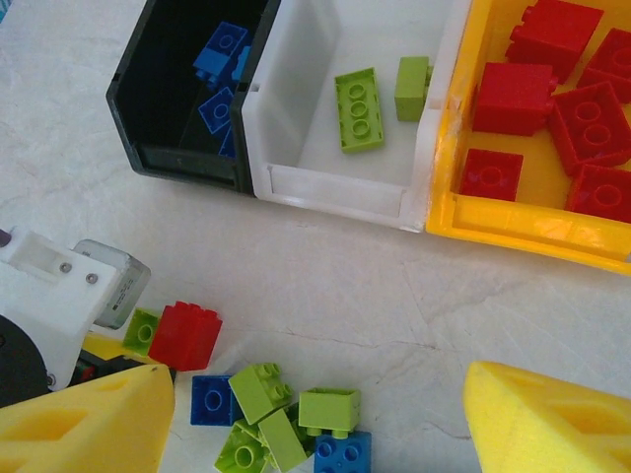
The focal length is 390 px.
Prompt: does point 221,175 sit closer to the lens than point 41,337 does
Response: no

